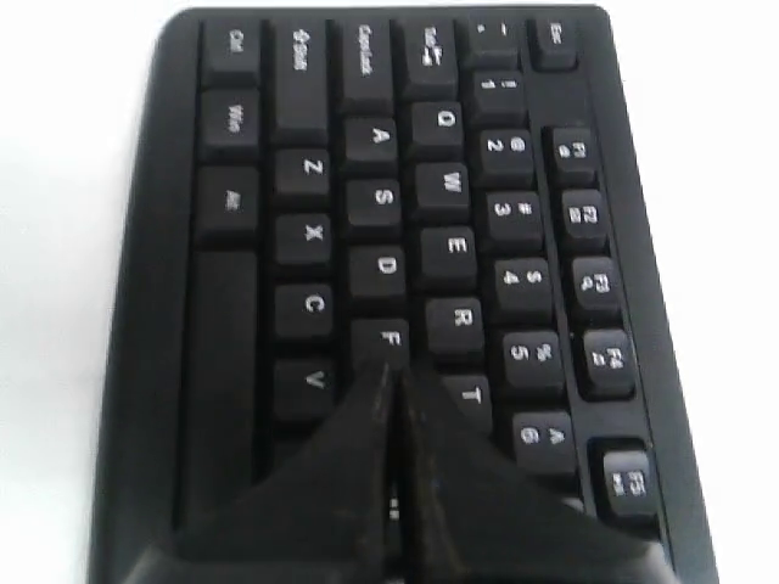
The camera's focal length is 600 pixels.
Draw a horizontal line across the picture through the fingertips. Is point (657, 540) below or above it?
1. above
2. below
2. below
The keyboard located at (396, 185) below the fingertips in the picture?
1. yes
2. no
2. no
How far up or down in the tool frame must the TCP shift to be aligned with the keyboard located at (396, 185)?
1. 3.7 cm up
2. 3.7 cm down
1. 3.7 cm up
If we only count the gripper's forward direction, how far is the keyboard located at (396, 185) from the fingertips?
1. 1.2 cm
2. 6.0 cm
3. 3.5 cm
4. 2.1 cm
2. 6.0 cm
